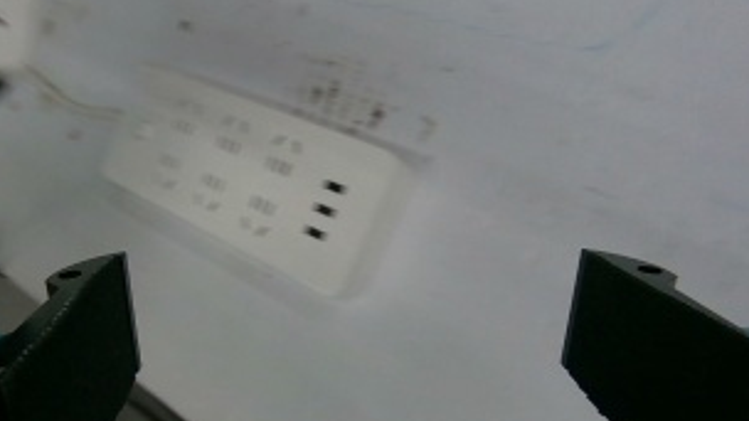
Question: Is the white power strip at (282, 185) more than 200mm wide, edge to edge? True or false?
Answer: False

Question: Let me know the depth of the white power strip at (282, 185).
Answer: 31.9cm

